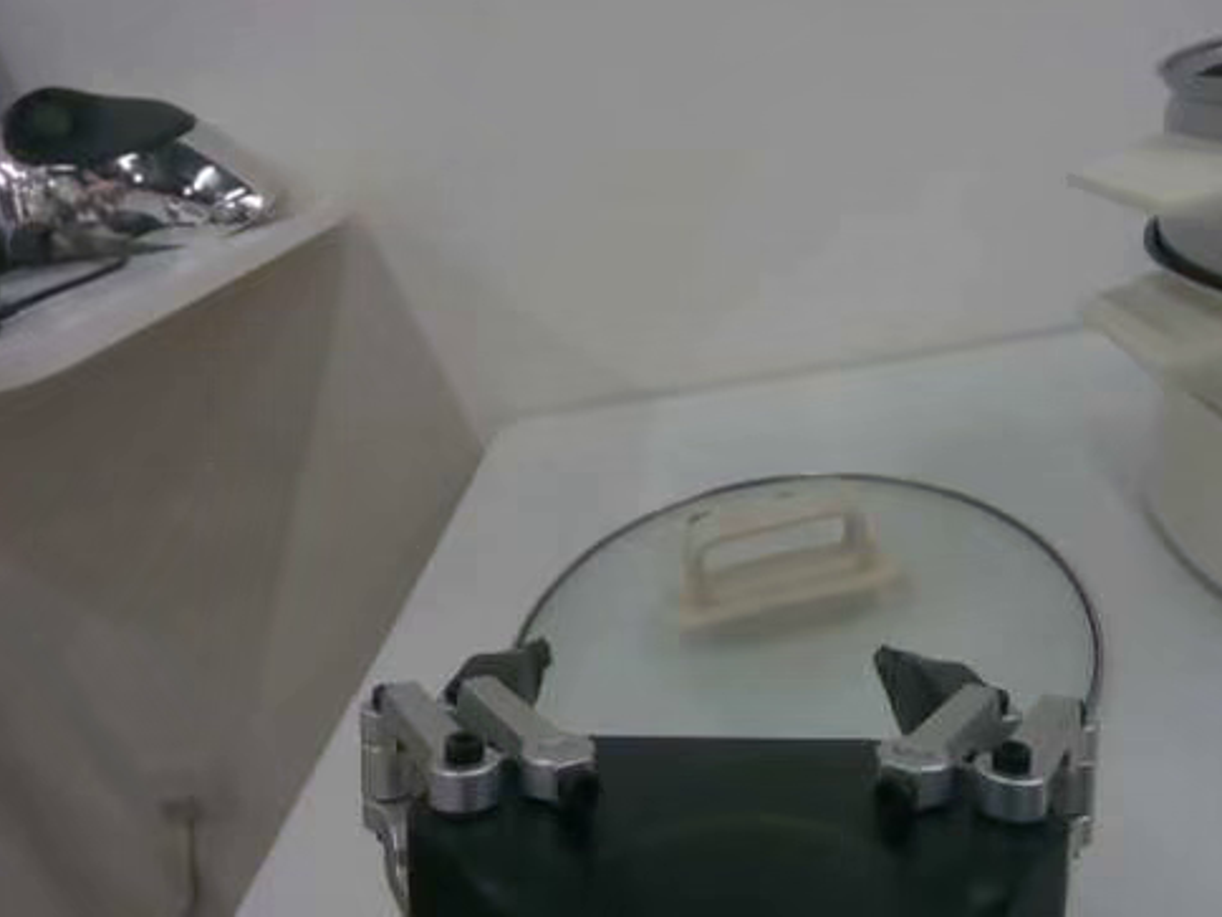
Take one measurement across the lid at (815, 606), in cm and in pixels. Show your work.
Actual size ≈ 28.3 cm
Edges: (539, 606), (1089, 606)
Size in pixels = 1089 − 539 = 550 px
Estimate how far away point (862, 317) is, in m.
0.666
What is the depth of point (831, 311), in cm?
66.5
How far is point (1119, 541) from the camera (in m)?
0.423
